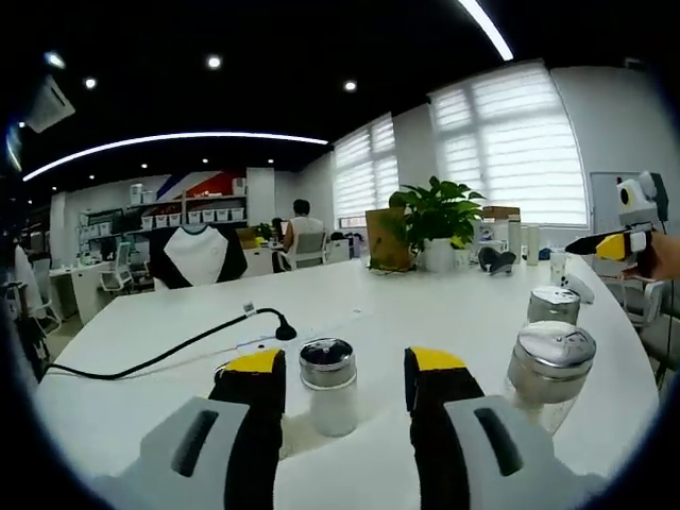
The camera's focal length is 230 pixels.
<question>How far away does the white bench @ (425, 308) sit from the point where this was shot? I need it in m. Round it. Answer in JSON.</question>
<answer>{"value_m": 0.5}</answer>
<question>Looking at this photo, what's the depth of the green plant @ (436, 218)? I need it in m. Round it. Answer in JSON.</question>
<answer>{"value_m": 0.7}</answer>
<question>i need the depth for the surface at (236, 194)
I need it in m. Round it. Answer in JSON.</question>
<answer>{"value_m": 4.3}</answer>
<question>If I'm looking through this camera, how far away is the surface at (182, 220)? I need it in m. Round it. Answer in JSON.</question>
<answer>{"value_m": 3.6}</answer>
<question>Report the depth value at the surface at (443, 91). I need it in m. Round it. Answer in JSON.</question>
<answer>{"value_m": 2.1}</answer>
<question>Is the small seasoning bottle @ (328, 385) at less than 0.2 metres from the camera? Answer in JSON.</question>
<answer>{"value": true}</answer>
